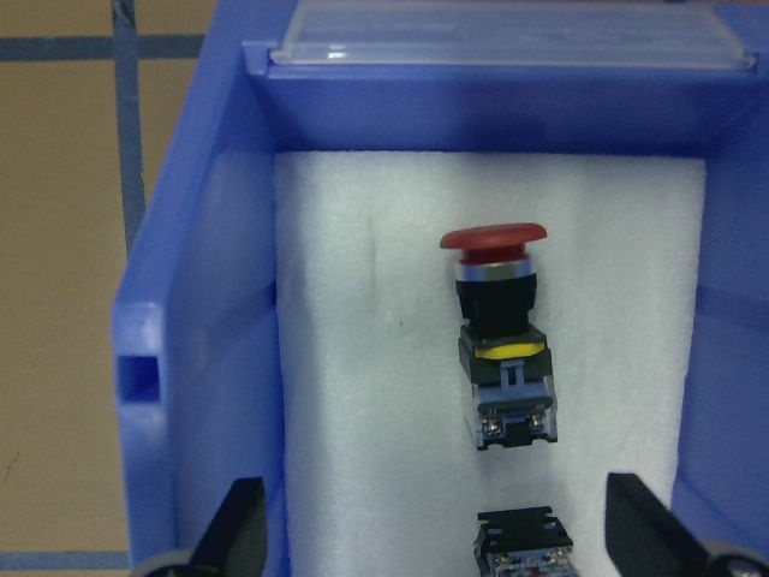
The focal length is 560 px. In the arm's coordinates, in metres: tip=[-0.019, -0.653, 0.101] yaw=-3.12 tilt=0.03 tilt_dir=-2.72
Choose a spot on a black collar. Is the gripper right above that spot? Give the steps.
Black collar: at (495, 301)
Where the gripper would land: (413, 410)
Offset right in the picture ≈ 0.028 m
Offset up in the picture ≈ 0.049 m
Picture right, in the arm's axes = (cos(yaw), sin(yaw)) = (cos(-3.12), sin(-3.12)) = (-1.000, -0.022)
Picture up, in the arm's axes = (-sin(yaw), cos(yaw)) = (0.022, -1.000)
Move = offset right × picture right + offset up × picture up = 0.028 × (-1.000, -0.022) + 0.049 × (0.022, -1.000) = (-0.027, -0.050) m
New position = tip + move = (-0.019, -0.653) + (-0.027, -0.050) = (-0.046, -0.703) m
Length of the move = √((-0.027)² + (-0.050)²) = 0.057 m
Lined up (within 0.02 m)? 0.057 ≥ 0.02, so no
